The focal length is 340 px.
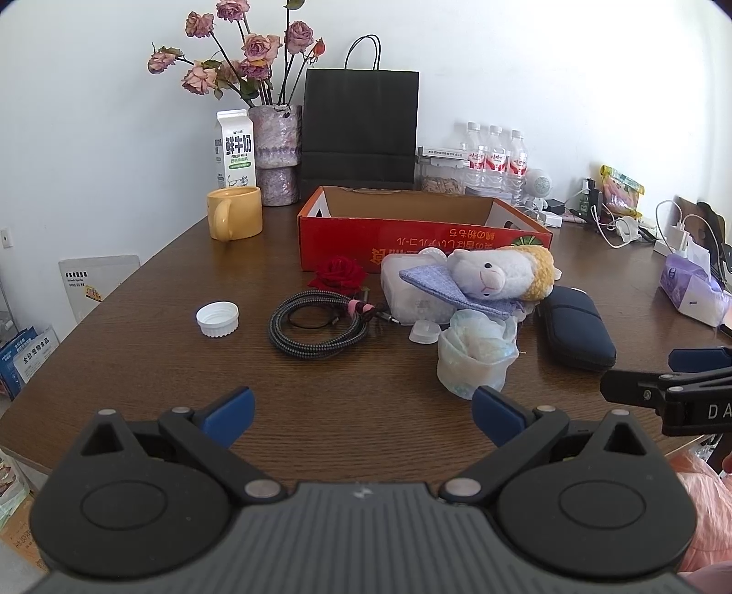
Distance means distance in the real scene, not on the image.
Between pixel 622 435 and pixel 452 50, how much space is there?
92.7 centimetres

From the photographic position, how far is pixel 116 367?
0.243 meters

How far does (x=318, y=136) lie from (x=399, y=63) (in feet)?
0.978

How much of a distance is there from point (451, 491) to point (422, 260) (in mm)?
307

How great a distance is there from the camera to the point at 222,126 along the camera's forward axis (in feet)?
1.958

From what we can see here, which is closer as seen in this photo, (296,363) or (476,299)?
(296,363)

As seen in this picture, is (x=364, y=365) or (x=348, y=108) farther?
(x=348, y=108)

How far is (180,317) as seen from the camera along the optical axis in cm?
31.9

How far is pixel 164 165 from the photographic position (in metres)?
0.780

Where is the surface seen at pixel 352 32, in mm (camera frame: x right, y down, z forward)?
(-28, -679, 648)

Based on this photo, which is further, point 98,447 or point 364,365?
point 364,365

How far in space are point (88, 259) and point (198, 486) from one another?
1.257 m

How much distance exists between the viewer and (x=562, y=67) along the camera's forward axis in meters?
0.672

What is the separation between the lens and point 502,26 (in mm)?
628

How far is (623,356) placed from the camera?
0.280 m

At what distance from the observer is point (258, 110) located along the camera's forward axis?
634 millimetres

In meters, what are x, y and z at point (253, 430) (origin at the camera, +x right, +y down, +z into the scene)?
(-0.072, 0.082, 0.206)

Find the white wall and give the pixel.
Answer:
[526, 69]
